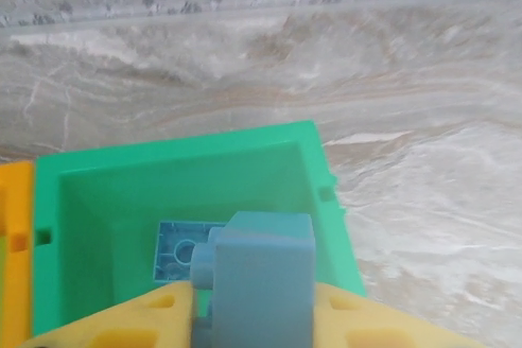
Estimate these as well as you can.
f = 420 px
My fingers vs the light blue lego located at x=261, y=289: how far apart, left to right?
right 0.2 centimetres
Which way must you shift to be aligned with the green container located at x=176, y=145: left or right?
left
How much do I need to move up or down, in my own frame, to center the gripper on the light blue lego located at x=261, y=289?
up 1.4 centimetres
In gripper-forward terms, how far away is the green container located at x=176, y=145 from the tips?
about 9.1 centimetres
